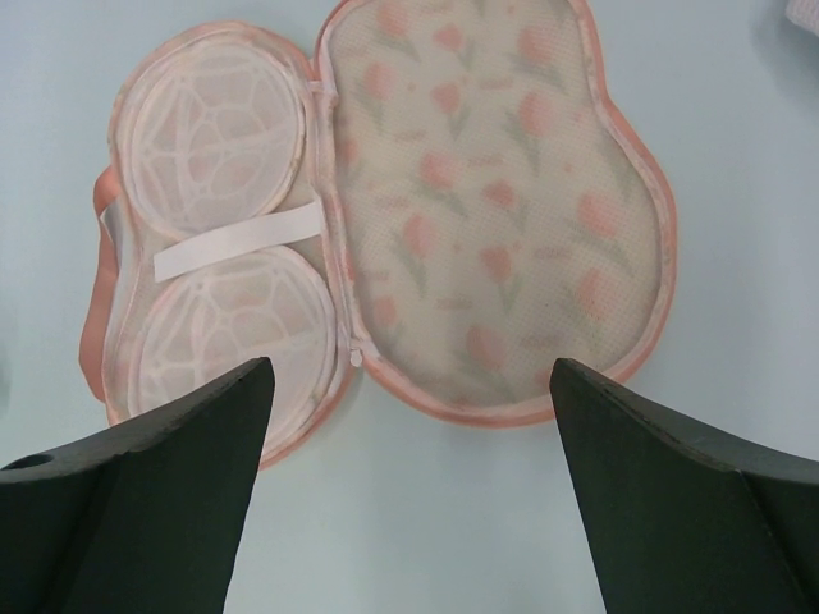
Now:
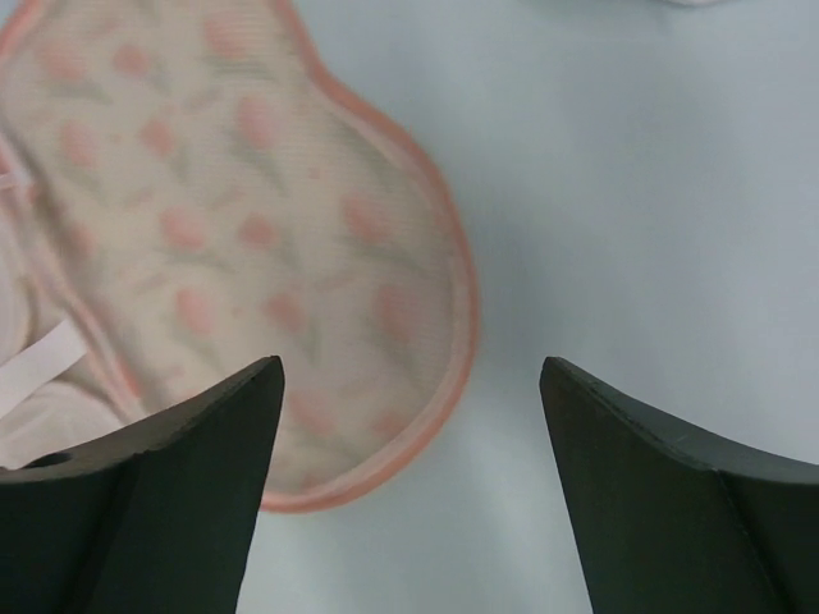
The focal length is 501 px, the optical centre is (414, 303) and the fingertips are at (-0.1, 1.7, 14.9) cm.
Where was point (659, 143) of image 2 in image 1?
out of view
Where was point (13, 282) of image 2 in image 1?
[292, 159]
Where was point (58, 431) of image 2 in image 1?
[261, 289]
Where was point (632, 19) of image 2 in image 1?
out of view
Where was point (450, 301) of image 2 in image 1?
[654, 299]
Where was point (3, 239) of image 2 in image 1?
[296, 126]
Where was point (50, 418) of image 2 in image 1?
[261, 275]
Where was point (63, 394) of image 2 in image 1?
[286, 258]
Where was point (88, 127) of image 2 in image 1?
[393, 72]
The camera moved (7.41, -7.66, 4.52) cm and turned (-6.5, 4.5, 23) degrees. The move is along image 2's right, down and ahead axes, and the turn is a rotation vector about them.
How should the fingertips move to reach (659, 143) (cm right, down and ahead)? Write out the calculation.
Same point in image 1: out of view, so can't triangulate
Estimated depth ≈ 21.3 cm
Right of the camera ≈ 10.6 cm
Down from the camera ≈ -6.8 cm
Offset = (right, down, depth) - fingertips = (10.6, -6.8, 21.3) - (-0.1, 1.7, 14.9) = (10.7, -8.5, 6.4) cm
Between the fingers? no
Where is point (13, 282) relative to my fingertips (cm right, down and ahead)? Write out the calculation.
Same point in image 1: (292, 159)
Lens distortion: small
With the camera's turn undone = (292, 159) rotated by (6.5, -4.5, -23) degrees = (184, 164)
Parallax in x = 184 - 13 = 171 px
Pixels from centre = 184 - 414 = -230 px
Depth = (focal length * move right - pixels from centre * move ahead) / parallax = (501 * 7.41 - (-230) * 4.52) / 171 = (3712.41 - (-1039.6)) / 171 = 4752.01 / 171 = 27.8 cm
Right of the camera ≈ -22.6 cm
Down from the camera ≈ -1.1 cm
Offset = (right, down, depth) - fingertips = (-22.6, -1.1, 27.8) - (-0.1, 1.7, 14.9) = (-22.5, -2.8, 12.9) cm
Between the fingers? no
